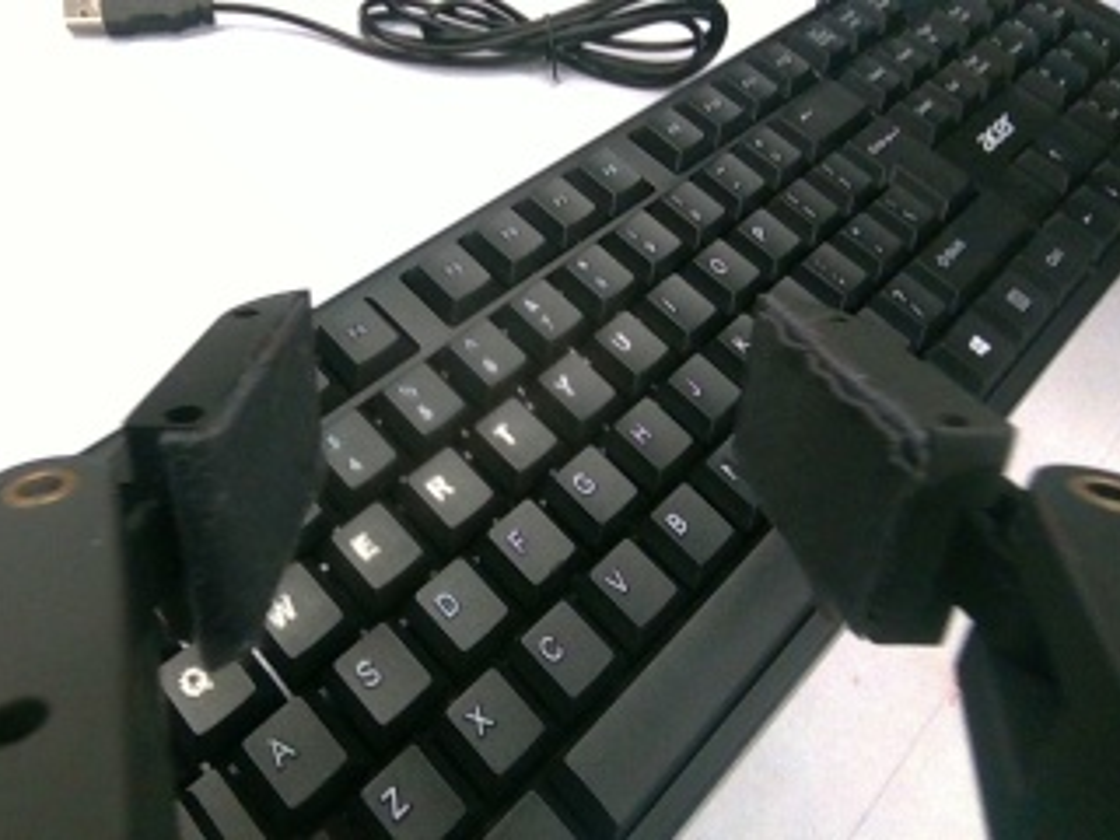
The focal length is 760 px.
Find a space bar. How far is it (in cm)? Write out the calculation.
Pixel: (624, 761)
Endpoints: (655, 661), (722, 717)
Apparent size = √((722 - 655)² + (717 - 661)²) = 87 px
Physical size ≈ 1.6 cm
Depth = focal length × physical size / apparent size = 760 × 1.6 / 87 = 14.0 cm
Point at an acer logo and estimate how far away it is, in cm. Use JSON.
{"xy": [1002, 127], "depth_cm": 24.2}
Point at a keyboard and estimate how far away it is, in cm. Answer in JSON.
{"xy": [547, 631], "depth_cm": 14.1}
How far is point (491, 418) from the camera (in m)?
0.16
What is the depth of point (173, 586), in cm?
8.2
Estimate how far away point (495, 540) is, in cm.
14.9
